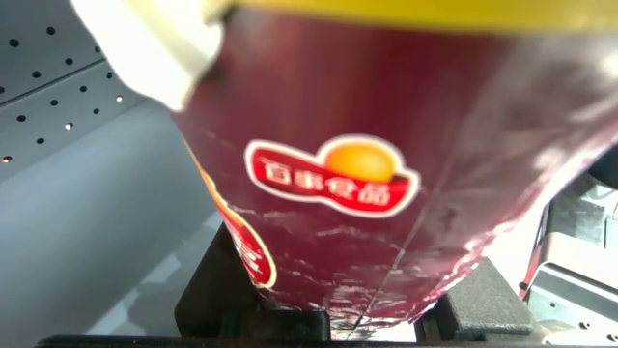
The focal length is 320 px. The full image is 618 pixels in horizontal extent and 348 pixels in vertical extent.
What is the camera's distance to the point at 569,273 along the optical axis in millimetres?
376

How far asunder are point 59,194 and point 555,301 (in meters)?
0.528

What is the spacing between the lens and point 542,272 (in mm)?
387

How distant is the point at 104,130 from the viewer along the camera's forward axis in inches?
11.39

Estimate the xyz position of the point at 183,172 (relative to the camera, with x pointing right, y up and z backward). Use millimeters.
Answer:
(-108, 5, -272)

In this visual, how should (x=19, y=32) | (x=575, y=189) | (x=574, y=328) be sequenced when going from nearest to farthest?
(x=19, y=32), (x=574, y=328), (x=575, y=189)

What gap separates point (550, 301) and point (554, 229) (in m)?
0.093

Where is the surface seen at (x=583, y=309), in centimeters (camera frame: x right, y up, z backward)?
(32.1, -15.4, -36.7)

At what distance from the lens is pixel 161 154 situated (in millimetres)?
281

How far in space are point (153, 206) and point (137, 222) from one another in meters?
0.017

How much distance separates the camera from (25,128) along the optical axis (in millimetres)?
243

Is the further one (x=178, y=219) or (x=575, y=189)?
(x=575, y=189)

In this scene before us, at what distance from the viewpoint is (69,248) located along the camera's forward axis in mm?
218

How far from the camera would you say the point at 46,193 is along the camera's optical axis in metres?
0.242

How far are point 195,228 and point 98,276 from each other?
68 millimetres

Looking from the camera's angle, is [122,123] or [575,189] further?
[575,189]

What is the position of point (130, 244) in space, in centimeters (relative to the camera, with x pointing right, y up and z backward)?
(-12.8, -4.7, -22.5)

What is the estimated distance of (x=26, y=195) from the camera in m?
0.238

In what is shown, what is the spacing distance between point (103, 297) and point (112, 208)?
0.228 feet

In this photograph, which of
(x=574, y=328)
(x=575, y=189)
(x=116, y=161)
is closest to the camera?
(x=116, y=161)

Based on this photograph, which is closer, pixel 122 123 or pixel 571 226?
pixel 122 123

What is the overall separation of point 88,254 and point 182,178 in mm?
86

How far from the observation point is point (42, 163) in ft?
0.845
